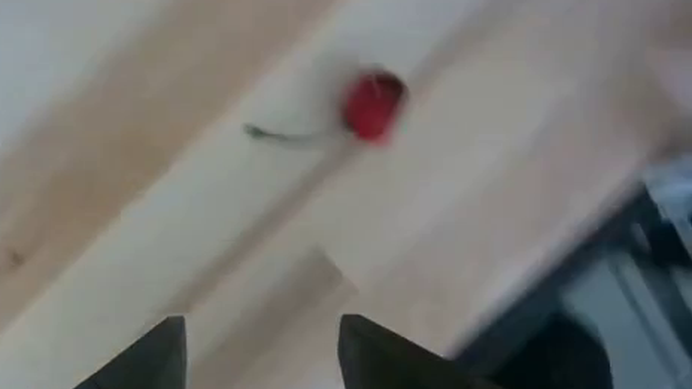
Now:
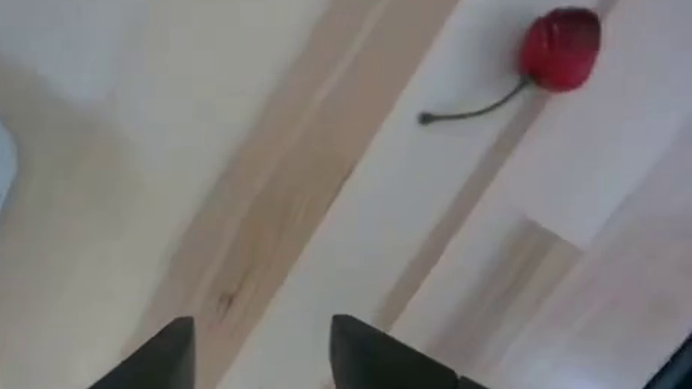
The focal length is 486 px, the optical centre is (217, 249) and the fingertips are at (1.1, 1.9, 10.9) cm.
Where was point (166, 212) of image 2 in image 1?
out of view
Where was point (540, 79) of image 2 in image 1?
[352, 128]
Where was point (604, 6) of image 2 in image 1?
[423, 78]
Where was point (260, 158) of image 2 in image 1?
[82, 122]
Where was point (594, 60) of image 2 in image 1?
[396, 123]
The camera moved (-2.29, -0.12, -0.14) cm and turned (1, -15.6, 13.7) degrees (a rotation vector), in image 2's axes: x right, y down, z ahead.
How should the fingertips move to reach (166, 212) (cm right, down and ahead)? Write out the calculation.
In image 1: out of view, so can't triangulate
Estimated depth: about 16.9 cm
Right of the camera = (x - centre x) * depth / focal length = (166 - 217) * 16.9 / 486 = -1.8 cm
Down from the camera = (y - centre y) * depth / focal length = (212 - 249) * 16.9 / 486 = -1.3 cm
From the fingertips = (right, down, depth) - fingertips = (-1.8, -1.3, 16.9) - (1.1, 1.9, 10.9) = (-2.9, -3.2, 6.0) cm
Is that point where the fingertips would close? no
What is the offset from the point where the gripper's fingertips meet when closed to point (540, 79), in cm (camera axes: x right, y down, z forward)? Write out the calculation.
In image 1: (352, 128)
Lens distortion: small
Corrected for the turn = (352, 128) rotated by (-1, 15.6, -13.7) degrees = (470, 75)
Parallax in x = 470 - 540 = -70 px
Pixels from centre = 470 - 217 = 253 px
Depth = (focal length * move right - pixels from centre * move ahead) / parallax = (486 * (-2.29) - 253 * (-0.14)) / (-70) = (-1112.94 - (-35.42)) / (-70) = -1077.52 / (-70) = 15.4 cm
Right of the camera = (x - centre x) * depth / focal length = (540 - 217) * 15.4 / 486 = 10.2 cm
Down from the camera = (y - centre y) * depth / focal length = (79 - 249) * 15.4 / 486 = -5.4 cm
From the fingertips = (right, down, depth) - fingertips = (10.2, -5.4, 15.4) - (1.1, 1.9, 10.9) = (9.1, -7.3, 4.5) cm
Is that point where the fingertips would close? no
